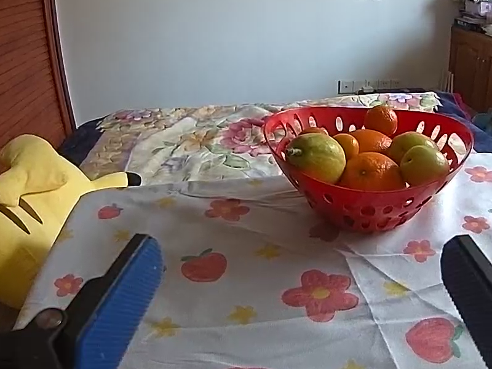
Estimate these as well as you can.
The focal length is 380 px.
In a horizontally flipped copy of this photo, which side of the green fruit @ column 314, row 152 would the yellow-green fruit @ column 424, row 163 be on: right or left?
left

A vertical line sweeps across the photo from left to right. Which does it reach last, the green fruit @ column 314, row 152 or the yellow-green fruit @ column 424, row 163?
the yellow-green fruit

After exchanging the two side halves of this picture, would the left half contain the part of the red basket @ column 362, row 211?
yes

